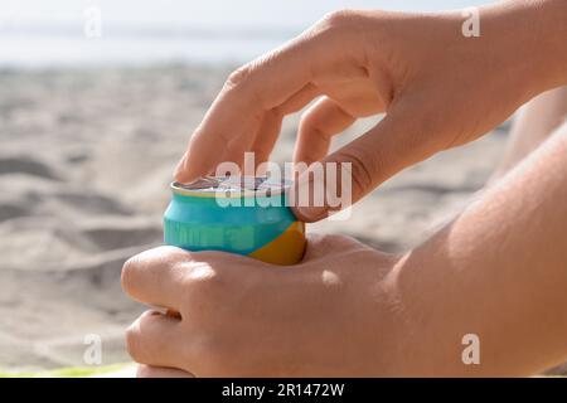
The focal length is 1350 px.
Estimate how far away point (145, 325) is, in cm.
62.2
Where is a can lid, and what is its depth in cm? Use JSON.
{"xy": [232, 187], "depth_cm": 62.6}
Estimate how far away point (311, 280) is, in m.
0.594
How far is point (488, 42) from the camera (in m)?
0.663
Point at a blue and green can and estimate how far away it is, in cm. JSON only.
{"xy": [236, 218], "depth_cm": 60.7}
